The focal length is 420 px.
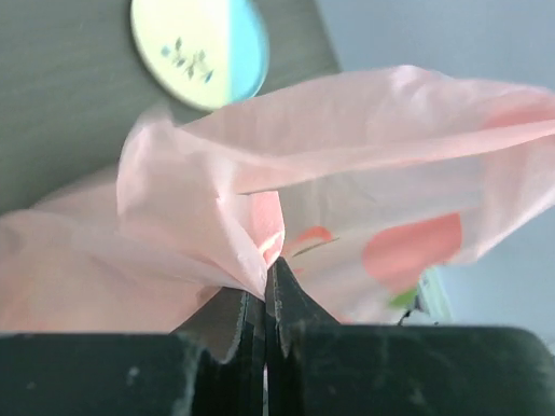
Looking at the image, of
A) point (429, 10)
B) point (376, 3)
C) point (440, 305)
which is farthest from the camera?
point (440, 305)

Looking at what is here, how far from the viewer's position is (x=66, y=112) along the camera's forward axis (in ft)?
1.517

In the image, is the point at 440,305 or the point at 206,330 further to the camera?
the point at 440,305

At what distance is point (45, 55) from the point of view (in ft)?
1.491

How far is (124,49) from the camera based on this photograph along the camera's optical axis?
51.2 cm

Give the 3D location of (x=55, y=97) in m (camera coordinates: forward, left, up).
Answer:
(0.457, 0.243, 0.121)

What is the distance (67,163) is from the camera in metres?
0.458

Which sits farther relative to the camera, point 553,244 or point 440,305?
point 440,305

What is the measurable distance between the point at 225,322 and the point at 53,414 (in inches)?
2.28

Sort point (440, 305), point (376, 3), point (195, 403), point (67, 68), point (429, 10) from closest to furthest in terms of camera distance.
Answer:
point (195, 403) → point (67, 68) → point (429, 10) → point (376, 3) → point (440, 305)

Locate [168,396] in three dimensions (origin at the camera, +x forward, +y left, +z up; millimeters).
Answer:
(31, 8, -14)

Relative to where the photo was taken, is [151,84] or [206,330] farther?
[151,84]

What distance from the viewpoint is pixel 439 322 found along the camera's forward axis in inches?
34.20

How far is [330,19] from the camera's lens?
2.498 ft

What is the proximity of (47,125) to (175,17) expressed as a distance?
22.1cm

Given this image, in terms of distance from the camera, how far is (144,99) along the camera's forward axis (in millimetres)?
523

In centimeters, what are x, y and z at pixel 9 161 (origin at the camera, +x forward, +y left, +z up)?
(42.3, 27.3, 4.8)

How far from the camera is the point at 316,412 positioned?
31 mm

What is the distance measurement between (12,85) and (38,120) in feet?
0.134

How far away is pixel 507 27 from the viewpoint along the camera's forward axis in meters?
0.611

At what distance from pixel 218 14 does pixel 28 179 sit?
0.341 metres

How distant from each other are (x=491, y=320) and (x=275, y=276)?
2.794 ft

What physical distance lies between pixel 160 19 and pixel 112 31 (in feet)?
0.213
